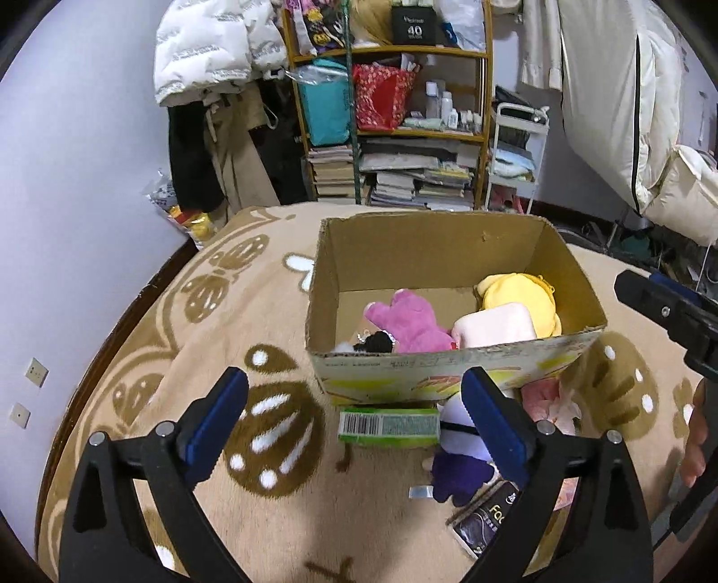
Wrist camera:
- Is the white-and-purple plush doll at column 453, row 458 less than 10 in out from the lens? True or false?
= True.
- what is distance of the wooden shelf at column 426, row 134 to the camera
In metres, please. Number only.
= 0.837
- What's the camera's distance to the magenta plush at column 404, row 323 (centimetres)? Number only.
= 25.3
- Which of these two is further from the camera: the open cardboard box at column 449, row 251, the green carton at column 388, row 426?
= open cardboard box
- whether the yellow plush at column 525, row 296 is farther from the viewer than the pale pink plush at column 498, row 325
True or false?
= True.
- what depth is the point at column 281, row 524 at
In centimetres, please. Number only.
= 17.3
